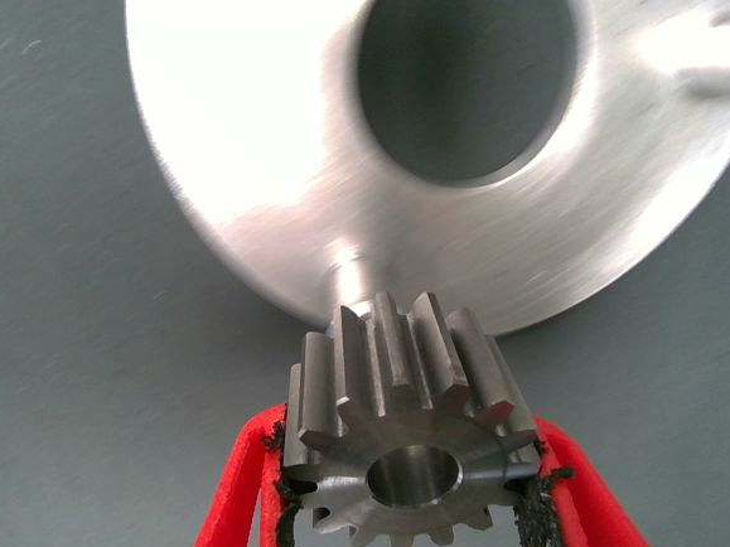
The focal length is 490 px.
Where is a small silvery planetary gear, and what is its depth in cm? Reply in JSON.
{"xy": [411, 427], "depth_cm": 7.4}
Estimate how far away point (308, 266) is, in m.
0.123
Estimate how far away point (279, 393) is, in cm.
14.9
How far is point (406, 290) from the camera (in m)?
0.129
